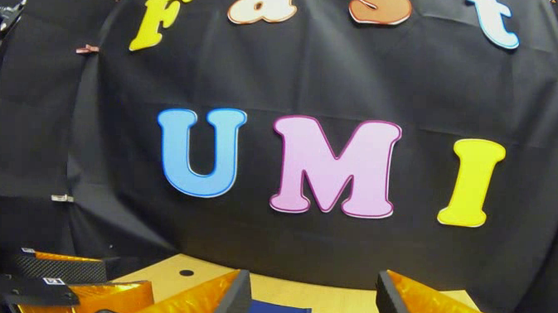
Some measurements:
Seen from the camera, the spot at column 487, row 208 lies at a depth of 62cm.
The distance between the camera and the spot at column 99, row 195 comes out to 95cm.
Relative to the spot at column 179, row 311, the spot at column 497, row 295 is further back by 48cm.
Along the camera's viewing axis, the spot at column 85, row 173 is 94cm out.
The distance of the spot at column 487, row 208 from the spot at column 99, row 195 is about 146cm.
